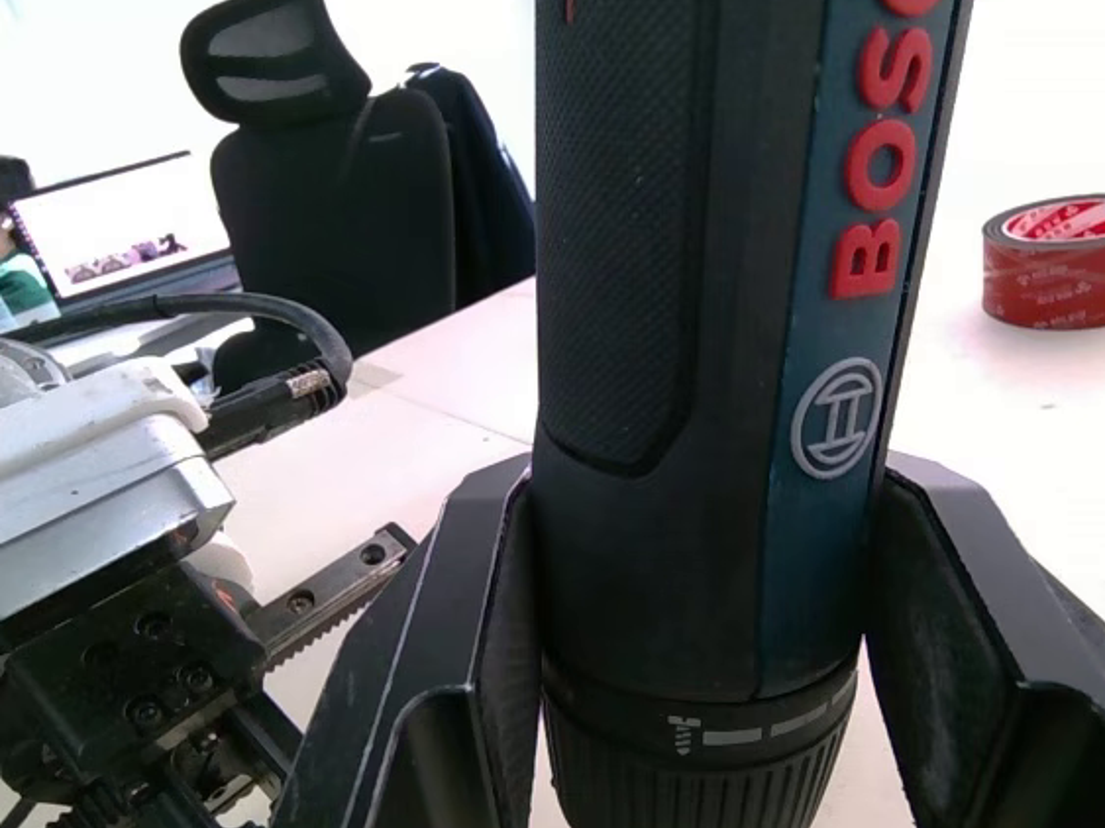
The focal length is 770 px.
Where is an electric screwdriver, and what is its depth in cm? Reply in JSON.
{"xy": [738, 138], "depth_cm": 5.8}
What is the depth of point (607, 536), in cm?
7.4
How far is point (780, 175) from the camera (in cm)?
5.9
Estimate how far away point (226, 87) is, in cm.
102.9
